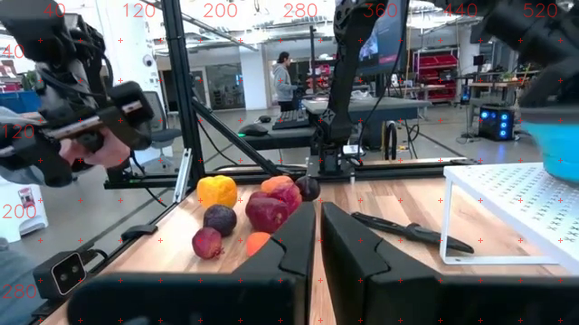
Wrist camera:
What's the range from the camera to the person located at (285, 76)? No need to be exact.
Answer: 4.4 meters
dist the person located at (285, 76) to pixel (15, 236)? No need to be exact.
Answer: 3.5 meters
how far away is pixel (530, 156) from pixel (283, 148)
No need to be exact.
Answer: 3.8 meters
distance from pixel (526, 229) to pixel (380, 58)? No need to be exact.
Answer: 1.0 meters
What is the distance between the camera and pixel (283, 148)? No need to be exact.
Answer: 1.2 meters
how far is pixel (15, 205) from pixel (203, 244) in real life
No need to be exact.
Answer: 2.9 meters
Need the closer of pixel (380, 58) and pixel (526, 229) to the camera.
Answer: pixel (526, 229)
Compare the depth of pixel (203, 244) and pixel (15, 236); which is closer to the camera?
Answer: pixel (203, 244)
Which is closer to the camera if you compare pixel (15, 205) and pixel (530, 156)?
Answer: pixel (15, 205)
